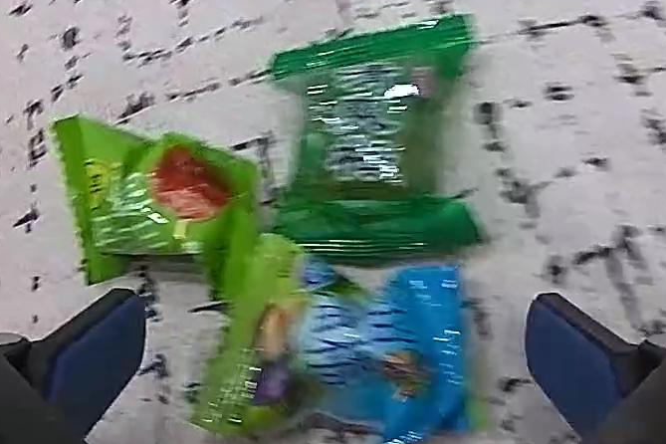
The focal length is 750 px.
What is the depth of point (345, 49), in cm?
18.4
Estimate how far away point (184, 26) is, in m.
0.235
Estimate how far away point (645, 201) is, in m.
0.162
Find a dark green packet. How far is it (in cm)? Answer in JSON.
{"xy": [363, 191], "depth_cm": 16.2}
